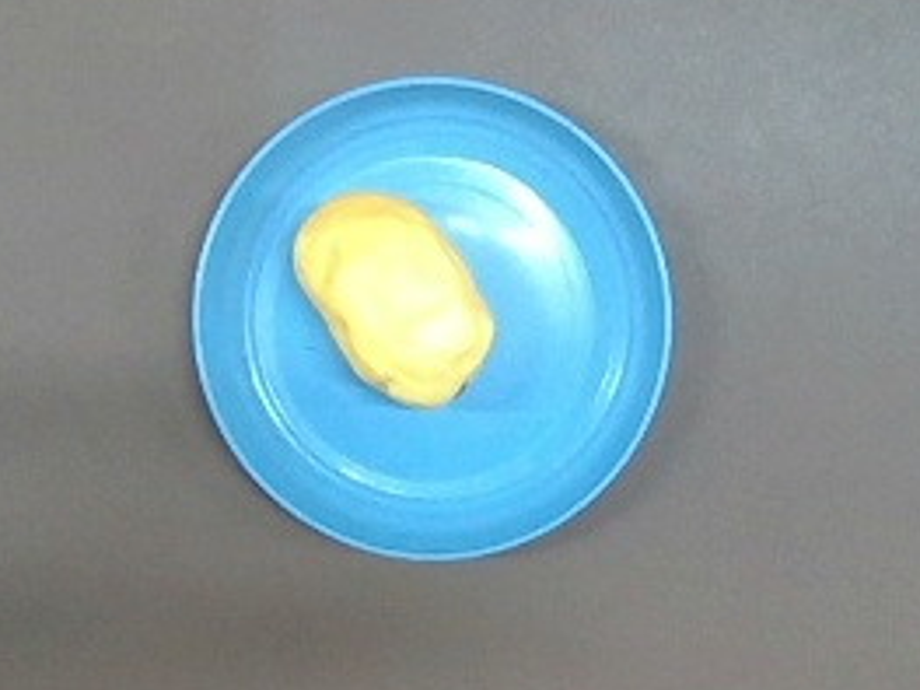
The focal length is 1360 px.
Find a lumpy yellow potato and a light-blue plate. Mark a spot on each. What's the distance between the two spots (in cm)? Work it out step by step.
Lumpy yellow potato: at (397, 295), depth ≈ 51.6 cm
Light-blue plate: at (480, 474), depth ≈ 57.8 cm
Gap in the image plane ≈ 7.4 cm
Depth gap = 57.8 - 51.6 = 6.2 cm
Distance = √(gap in the image plane² + depth gap²) = √(7.4² + 6.2²) = 9.7 cm
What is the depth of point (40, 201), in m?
0.57
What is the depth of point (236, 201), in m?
0.55
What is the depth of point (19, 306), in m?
0.58
